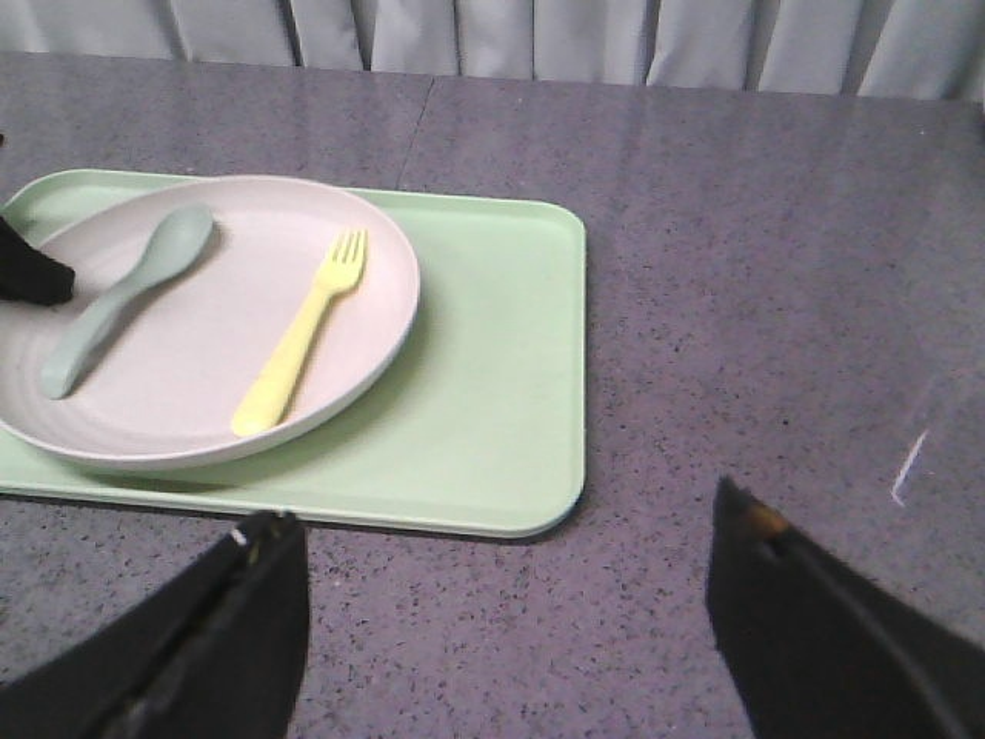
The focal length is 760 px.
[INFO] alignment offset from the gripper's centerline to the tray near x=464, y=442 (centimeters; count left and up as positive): (1.6, -9.8)
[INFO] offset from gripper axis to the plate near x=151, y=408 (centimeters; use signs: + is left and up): (17.1, -8.8)
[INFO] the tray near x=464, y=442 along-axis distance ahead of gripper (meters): 0.229
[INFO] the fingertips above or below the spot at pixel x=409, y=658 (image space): above
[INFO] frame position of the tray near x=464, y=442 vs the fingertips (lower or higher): higher
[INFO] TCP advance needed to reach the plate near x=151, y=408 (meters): 0.245
